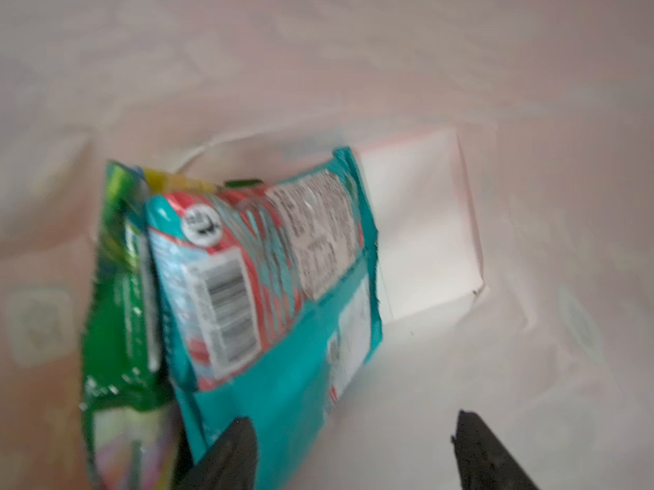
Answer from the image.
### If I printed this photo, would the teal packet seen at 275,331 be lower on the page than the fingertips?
No.

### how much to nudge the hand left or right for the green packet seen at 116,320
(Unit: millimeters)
Best guess: 67 mm left.

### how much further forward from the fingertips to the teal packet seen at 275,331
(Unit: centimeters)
Around 4.1 cm to go.

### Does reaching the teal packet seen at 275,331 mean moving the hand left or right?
I'd say left.

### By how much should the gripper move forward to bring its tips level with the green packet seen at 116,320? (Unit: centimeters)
Around 1.5 cm to go.

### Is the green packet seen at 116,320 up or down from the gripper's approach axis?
It's up in the gripper's frame.

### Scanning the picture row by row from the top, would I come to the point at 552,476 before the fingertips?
No.

